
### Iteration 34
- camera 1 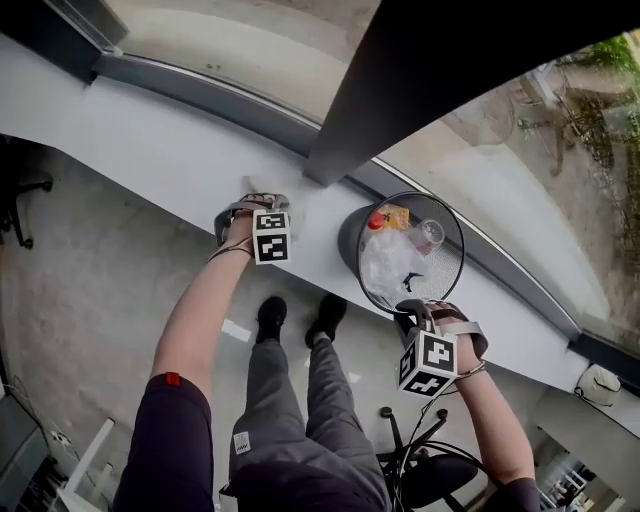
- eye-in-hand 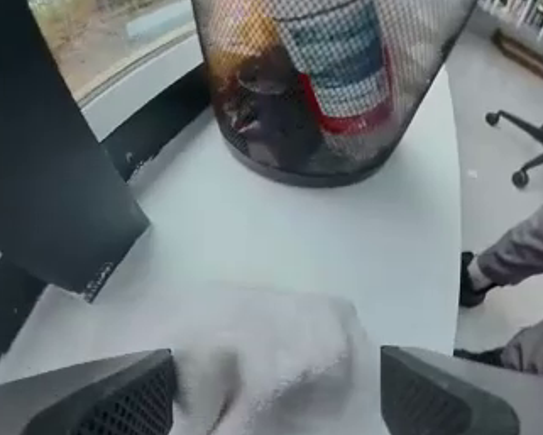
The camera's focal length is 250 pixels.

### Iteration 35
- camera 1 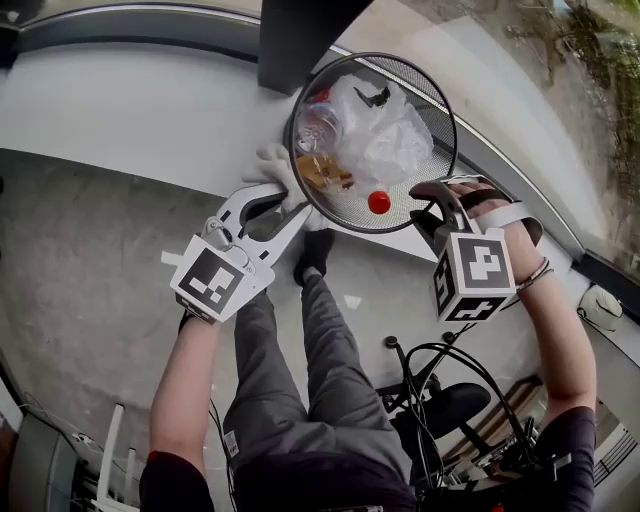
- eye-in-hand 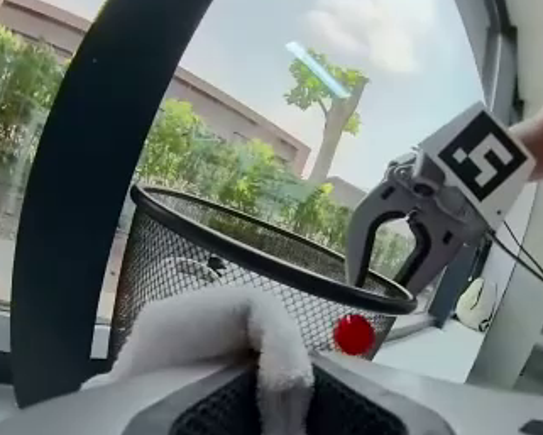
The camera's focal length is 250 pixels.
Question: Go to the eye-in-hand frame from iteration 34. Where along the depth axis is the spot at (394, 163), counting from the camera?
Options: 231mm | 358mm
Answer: 231mm

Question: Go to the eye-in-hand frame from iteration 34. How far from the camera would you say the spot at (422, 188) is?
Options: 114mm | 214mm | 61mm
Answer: 214mm

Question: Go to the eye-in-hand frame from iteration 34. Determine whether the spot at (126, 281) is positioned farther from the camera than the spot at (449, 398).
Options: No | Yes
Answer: Yes

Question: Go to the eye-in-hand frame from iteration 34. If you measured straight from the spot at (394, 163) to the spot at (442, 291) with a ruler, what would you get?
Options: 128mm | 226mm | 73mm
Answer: 128mm

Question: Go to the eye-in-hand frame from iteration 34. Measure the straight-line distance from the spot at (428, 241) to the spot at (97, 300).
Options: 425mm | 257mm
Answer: 257mm

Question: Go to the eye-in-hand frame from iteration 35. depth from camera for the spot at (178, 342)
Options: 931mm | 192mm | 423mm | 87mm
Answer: 87mm

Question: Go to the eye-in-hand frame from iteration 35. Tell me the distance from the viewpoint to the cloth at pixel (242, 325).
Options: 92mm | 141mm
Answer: 92mm

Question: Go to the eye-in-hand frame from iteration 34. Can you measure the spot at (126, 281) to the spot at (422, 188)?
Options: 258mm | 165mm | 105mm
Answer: 258mm

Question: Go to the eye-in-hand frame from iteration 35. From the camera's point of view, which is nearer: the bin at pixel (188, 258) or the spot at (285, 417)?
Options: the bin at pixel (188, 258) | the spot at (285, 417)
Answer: the spot at (285, 417)

